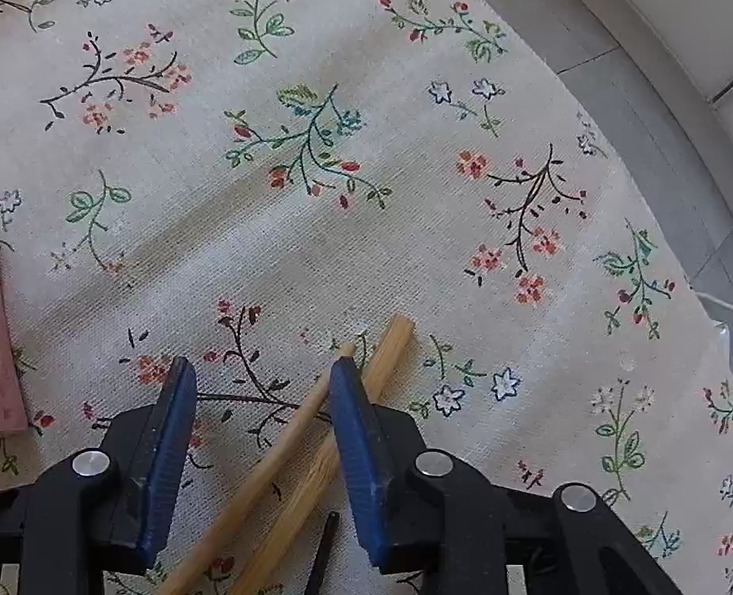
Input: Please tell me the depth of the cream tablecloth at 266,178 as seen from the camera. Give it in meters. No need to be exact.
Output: 0.15 meters
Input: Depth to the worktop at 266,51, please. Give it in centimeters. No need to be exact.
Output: 16 centimeters
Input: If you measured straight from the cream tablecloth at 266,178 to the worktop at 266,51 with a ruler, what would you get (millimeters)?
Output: 52 millimeters
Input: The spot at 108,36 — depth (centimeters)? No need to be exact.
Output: 15 centimeters
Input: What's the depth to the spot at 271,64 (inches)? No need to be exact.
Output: 6 inches
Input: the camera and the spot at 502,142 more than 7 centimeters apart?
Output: yep
